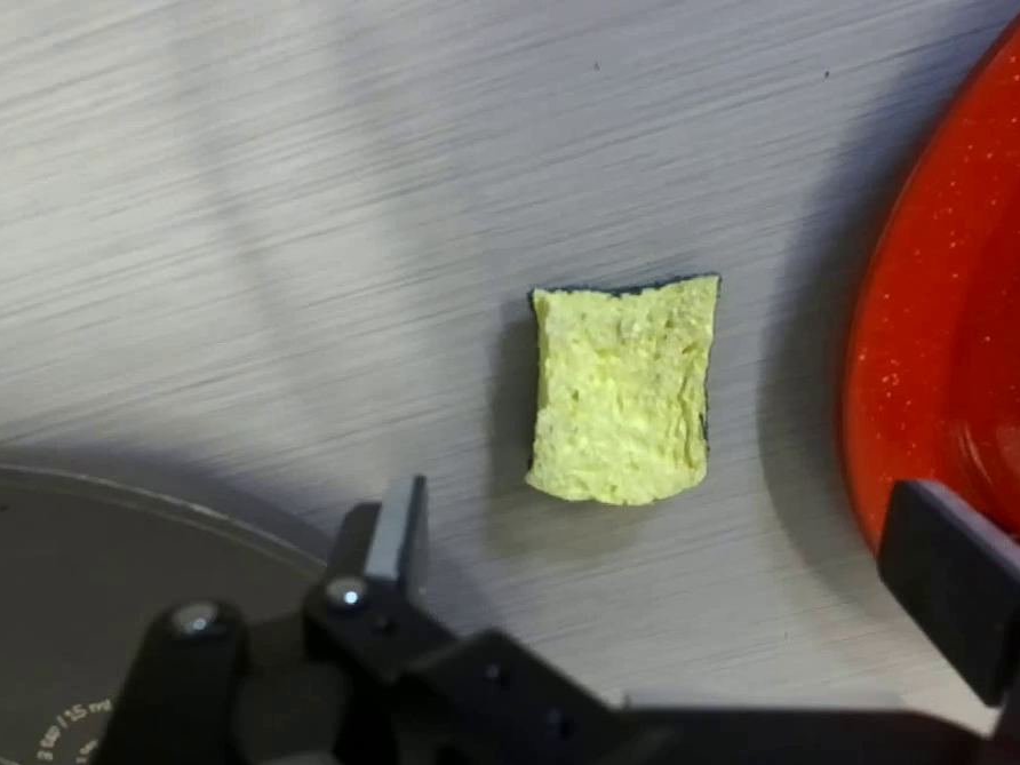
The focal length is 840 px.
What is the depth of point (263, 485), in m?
0.271
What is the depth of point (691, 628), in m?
0.303
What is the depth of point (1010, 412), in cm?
25.2
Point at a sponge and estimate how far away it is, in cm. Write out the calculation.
Pixel: (620, 396)
Opposite edges: (618, 504), (625, 292)
Size in pixels = √((625 - 618)² + (504 - 292)²) = 212 px
True size ≈ 6.4 cm
Depth = focal length · true size / size in pixels = 840 · 6.4 / 212 = 25.4 cm
